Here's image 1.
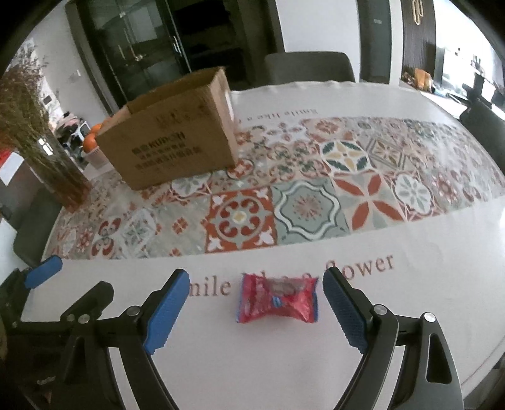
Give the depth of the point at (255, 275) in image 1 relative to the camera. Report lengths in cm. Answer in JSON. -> {"value_cm": 20.6}
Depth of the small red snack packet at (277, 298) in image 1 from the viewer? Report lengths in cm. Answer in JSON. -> {"value_cm": 16.7}
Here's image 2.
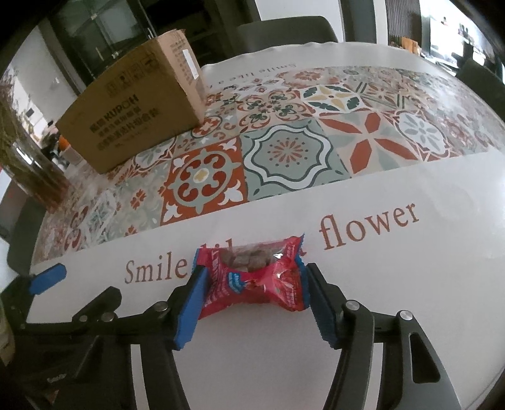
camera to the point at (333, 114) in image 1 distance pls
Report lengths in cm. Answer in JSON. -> {"value_cm": 38.6}
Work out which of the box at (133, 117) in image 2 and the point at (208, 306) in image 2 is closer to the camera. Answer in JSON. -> {"value": "point at (208, 306) in image 2"}
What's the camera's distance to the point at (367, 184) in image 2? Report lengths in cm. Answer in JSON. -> {"value_cm": 14.4}
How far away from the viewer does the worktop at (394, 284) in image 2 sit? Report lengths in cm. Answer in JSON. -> {"value_cm": 10.3}
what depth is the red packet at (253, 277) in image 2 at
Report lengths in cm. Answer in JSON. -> {"value_cm": 10.0}
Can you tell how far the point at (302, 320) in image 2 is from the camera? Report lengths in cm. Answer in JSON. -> {"value_cm": 11.0}
